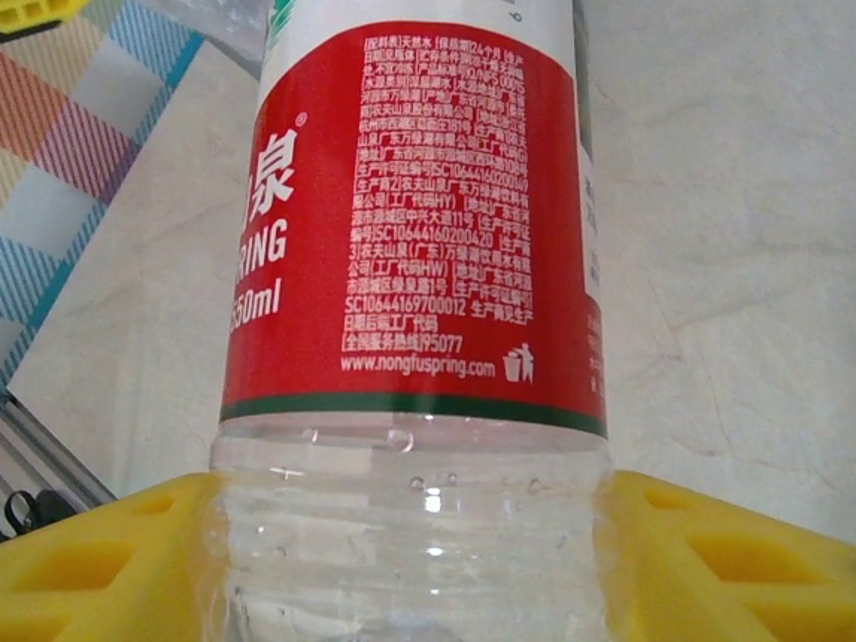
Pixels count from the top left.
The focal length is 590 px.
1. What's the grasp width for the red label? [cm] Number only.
4.8
